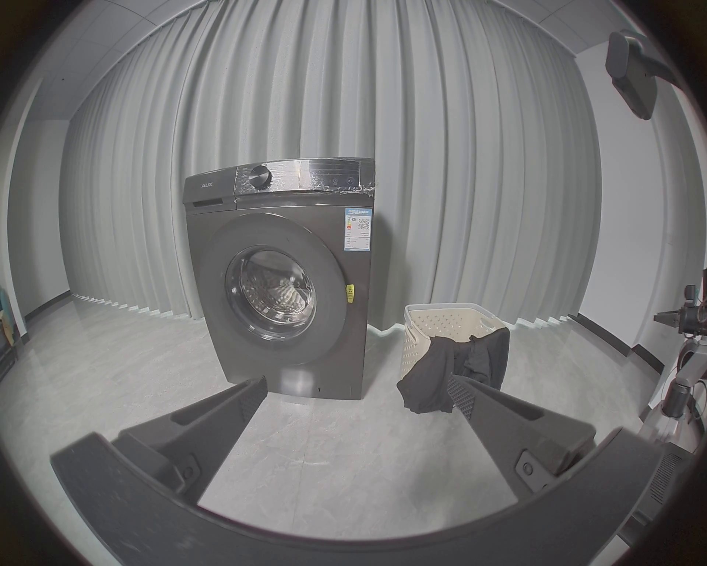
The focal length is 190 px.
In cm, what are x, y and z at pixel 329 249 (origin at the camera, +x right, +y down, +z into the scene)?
(-6.2, -8.7, 49.7)

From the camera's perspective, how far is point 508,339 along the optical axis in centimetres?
55.4

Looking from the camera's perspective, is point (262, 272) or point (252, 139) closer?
point (262, 272)

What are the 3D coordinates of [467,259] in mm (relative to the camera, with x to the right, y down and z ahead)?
(727, -146, 1097)

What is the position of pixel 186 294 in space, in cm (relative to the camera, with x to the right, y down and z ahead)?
(-116.0, 8.3, 107.8)

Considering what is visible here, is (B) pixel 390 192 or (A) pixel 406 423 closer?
(A) pixel 406 423

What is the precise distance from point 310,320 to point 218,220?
0.406 m

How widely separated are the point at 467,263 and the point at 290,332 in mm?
1095

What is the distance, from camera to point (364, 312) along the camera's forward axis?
555mm

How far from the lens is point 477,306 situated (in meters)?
0.774

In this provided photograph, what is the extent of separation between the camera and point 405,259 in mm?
1107

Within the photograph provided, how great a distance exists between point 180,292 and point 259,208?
1.242 m

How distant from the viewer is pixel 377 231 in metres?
1.036

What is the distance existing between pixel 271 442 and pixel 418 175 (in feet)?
4.534

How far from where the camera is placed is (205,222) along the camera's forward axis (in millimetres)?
480

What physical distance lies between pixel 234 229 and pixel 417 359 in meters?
0.704

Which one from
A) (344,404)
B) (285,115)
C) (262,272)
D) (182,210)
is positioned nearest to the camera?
(262,272)

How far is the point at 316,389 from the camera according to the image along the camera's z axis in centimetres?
67.0

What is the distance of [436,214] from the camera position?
0.947 meters

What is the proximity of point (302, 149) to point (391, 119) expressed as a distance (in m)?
0.504

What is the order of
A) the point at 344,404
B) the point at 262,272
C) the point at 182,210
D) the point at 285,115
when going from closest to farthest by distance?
the point at 262,272 → the point at 344,404 → the point at 285,115 → the point at 182,210

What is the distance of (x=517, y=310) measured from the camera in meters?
1.157
